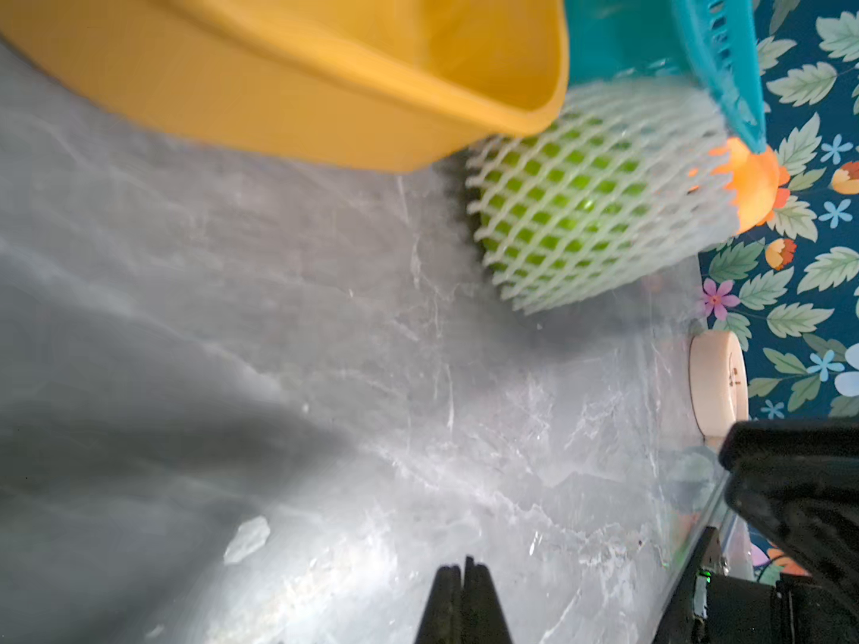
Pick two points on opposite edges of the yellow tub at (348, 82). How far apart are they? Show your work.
Actual span ≈ 13.1 cm
Opposite edges: (67, 85), (566, 85)
Span in pixels = 566 − 67 = 499 px
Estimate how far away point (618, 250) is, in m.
0.177
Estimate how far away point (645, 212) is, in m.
0.167
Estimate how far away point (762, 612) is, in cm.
33.3
